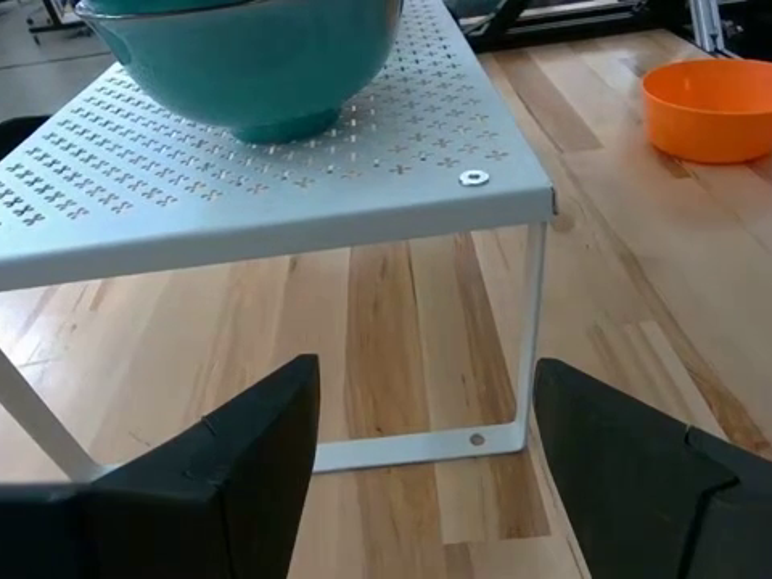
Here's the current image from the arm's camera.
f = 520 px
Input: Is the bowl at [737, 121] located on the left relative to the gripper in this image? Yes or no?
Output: No.
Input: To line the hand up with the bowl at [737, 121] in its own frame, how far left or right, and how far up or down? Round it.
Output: 24 cm to the right; 5 cm up.
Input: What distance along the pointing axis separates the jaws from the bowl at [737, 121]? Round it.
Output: 30 cm.
